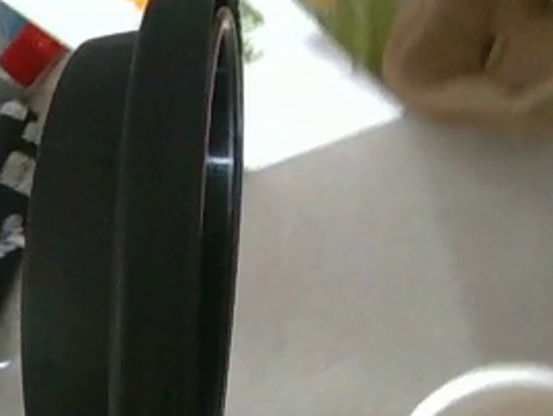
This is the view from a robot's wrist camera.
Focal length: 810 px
Less than 60cm between the lens and point (308, 33)? (Y/N) Y
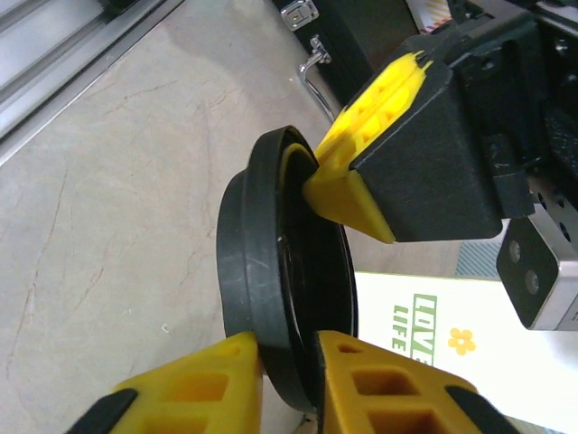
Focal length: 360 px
Less than 80cm between the lens and point (358, 73)? (Y/N) Y
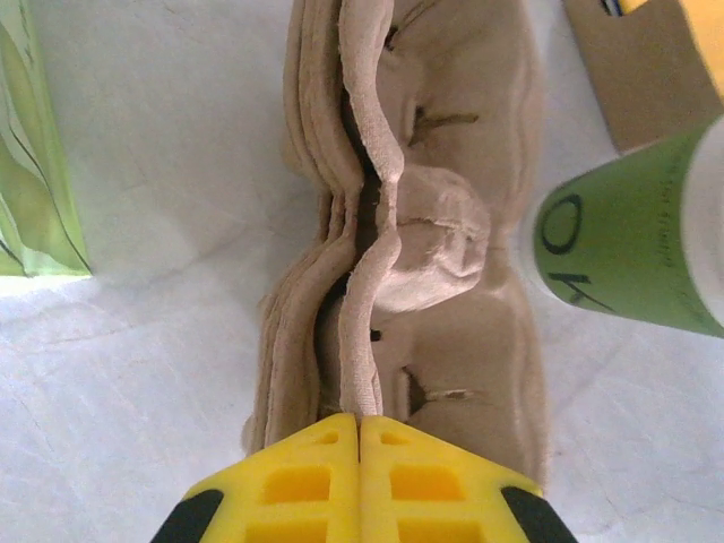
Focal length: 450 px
Less than 30cm between the lens and point (135, 37)? (Y/N) Y
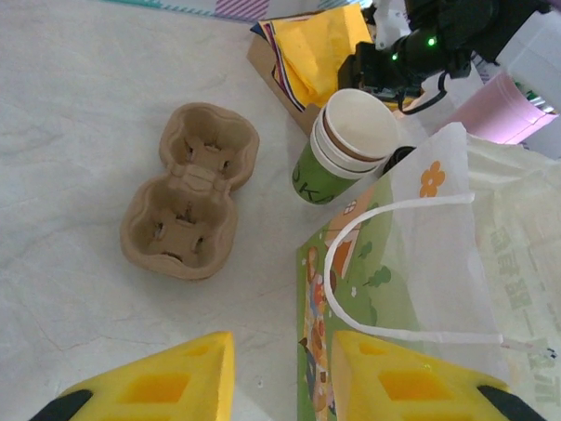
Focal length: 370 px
Less than 80cm between the lens and point (277, 313)? (Y/N) Y
